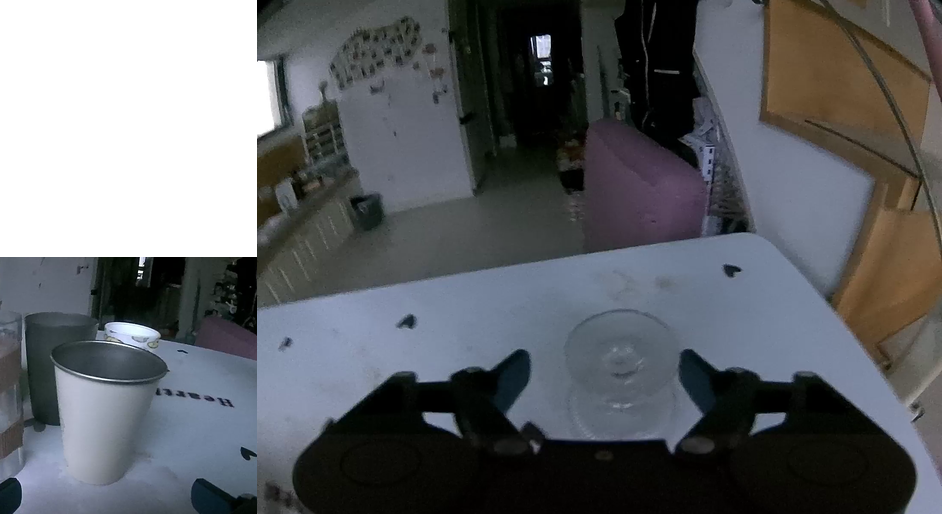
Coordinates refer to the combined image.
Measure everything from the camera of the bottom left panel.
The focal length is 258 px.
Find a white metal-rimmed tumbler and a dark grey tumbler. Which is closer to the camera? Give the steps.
White metal-rimmed tumbler: pixel (107, 417), depth ≈ 16.1 cm
Dark grey tumbler: pixel (41, 367), depth ≈ 23.0 cm
Depths: 16.1 < 23.0
Closer: white metal-rimmed tumbler
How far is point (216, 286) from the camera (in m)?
1.813
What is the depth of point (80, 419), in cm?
16.7
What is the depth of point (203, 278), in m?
2.189
